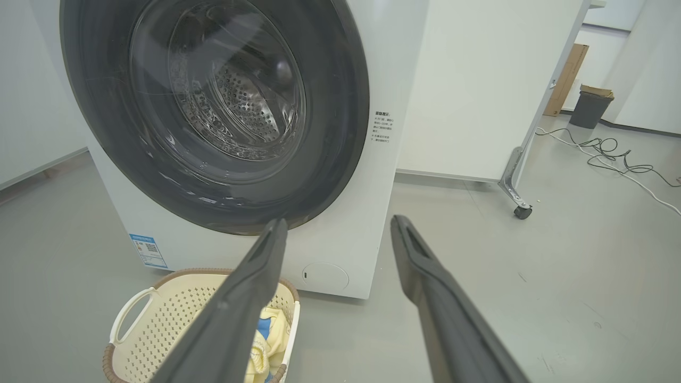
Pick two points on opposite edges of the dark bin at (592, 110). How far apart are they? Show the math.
Actual size ≈ 22.7 cm
Edge pixels: (576, 105), (602, 114)
Size in pixels = √((602 - 576)² + (114 - 105)²) = 28 px
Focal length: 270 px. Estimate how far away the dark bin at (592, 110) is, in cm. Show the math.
Distance from the camera = focal length × actual size / size in pixels = 270 × 22.7 / 28 = 218.9 cm
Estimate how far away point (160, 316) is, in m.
0.49
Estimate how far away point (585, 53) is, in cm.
235.7
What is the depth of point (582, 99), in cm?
228.6
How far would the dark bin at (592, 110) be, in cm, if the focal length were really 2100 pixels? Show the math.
Distance from the camera = focal length × actual size / size in pixels = 2100 × 22.7 / 28 = 1702.5 cm
